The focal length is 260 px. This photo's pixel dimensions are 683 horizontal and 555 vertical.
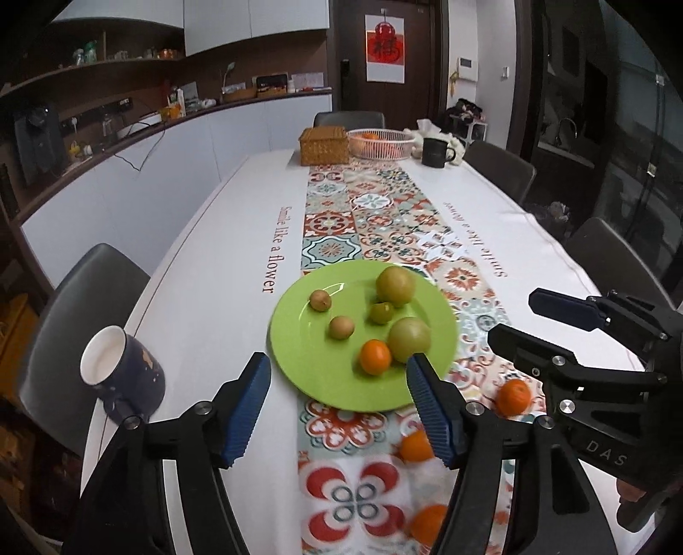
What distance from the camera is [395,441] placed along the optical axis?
21.4cm

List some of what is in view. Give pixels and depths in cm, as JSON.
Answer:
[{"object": "green plate", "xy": [298, 341], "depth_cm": 28.9}, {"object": "orange", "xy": [375, 356], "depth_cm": 24.9}, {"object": "dark blue mug", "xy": [121, 376], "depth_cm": 18.1}, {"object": "wicker box", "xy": [324, 146], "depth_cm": 73.4}, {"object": "black mug", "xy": [436, 152], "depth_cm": 73.1}]

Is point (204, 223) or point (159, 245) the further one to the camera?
point (159, 245)

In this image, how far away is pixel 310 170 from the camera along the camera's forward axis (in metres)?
0.75

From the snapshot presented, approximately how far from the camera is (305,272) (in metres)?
0.39

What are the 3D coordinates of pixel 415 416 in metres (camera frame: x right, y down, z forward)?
(0.076, 0.124, 0.231)

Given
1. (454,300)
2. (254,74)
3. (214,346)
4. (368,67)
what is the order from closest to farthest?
1. (214,346)
2. (454,300)
3. (254,74)
4. (368,67)

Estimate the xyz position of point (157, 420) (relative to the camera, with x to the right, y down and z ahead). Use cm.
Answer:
(-20.7, 14.9, 21.9)

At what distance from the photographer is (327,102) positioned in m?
1.45

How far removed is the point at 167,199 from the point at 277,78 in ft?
4.05

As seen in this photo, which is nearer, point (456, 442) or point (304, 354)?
point (456, 442)

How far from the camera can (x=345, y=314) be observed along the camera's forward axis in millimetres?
324

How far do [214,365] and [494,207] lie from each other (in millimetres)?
688

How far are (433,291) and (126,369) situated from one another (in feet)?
1.21

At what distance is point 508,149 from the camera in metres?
1.38

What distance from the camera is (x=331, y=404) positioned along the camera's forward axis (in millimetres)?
226

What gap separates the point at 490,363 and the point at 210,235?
0.54 metres

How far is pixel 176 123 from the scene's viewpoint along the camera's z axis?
1018 millimetres
